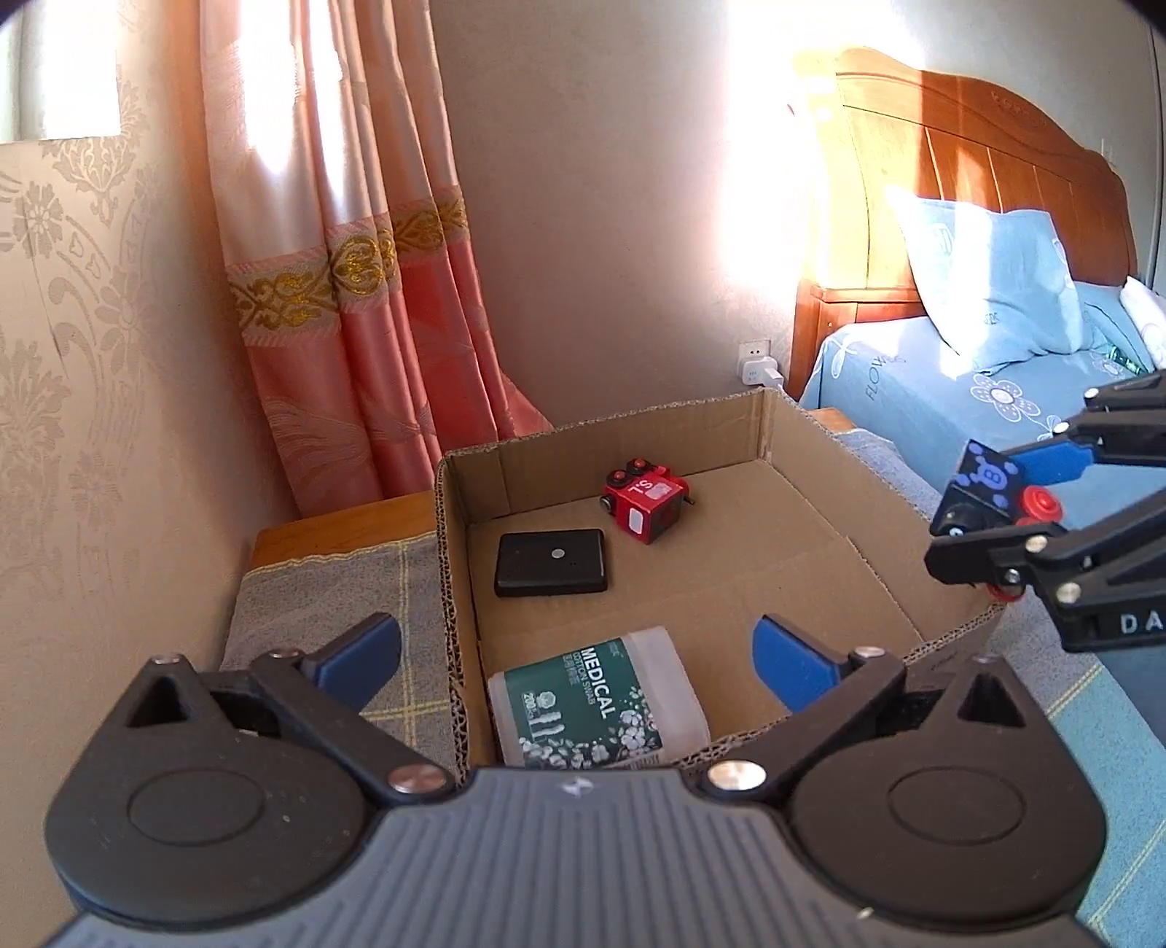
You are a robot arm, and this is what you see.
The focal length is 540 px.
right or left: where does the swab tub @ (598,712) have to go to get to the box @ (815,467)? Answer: right
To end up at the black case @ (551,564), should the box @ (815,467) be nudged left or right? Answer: left
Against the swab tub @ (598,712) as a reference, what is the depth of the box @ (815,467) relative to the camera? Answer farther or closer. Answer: farther
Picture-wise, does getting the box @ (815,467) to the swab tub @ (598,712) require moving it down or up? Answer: down
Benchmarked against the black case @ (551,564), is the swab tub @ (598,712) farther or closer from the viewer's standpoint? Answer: closer
